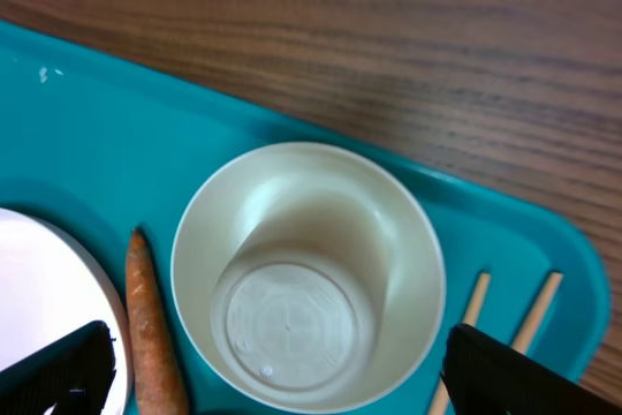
To slide the cup away from the carrot, which way do I push it, left or right, from the camera's view? -> Right
Suppose someone at the camera is told the cup is rightward of the carrot. Were they told the truth? -> Yes
Reading the picture upward from its lower edge, which comes last, the cup or the carrot? -> The cup
Advising a photographer using on-camera flash on two matching objects: which risks being overexposed, the cup or the carrot? -> The cup
Which of the carrot or the cup could the wrist camera touch with a longer straight move? -> The carrot
Would the centre of the photo get closer to the teal tray at (65, 136) if the teal tray at (65, 136) were nudged slightly rightward? -> Yes
